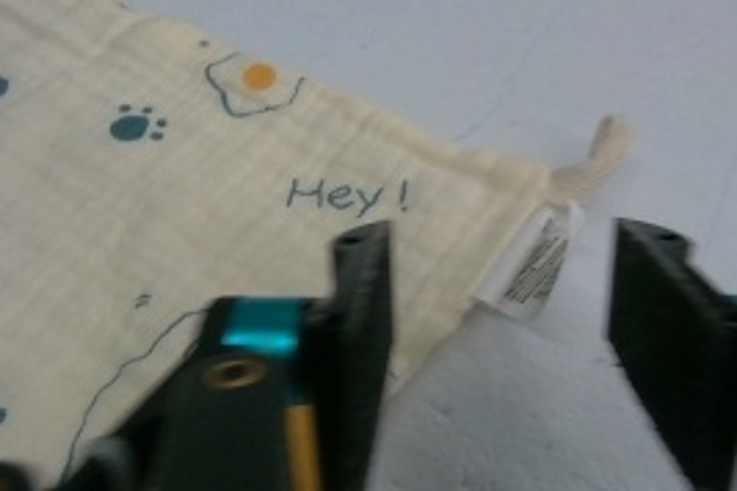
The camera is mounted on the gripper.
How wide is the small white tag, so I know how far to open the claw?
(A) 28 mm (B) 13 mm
B
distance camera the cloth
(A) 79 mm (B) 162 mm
B
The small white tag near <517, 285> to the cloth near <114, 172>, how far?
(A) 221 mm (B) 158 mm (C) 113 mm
C
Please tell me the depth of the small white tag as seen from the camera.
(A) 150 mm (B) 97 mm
A
